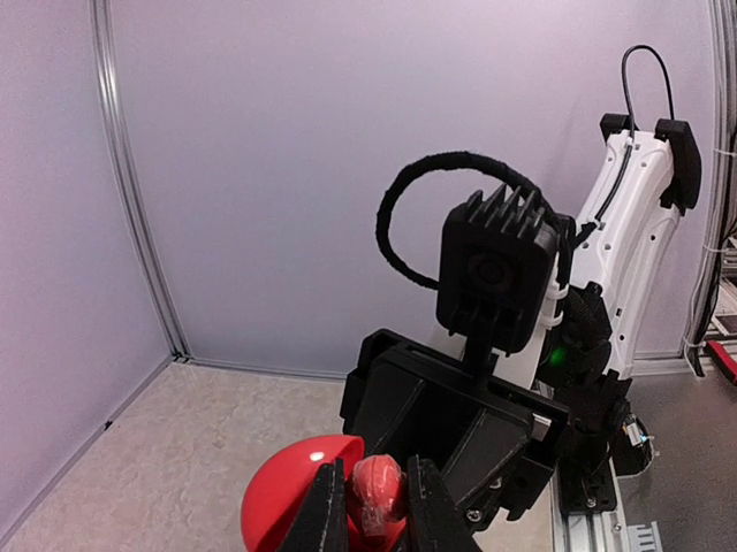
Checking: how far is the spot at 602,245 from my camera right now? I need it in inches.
10.7 inches.

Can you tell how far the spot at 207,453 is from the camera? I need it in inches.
21.0 inches.

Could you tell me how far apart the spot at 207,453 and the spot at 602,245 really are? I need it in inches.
22.4 inches.

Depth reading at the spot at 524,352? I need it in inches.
6.2 inches.

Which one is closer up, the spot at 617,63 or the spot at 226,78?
The spot at 617,63.

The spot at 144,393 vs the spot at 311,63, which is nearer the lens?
The spot at 311,63.

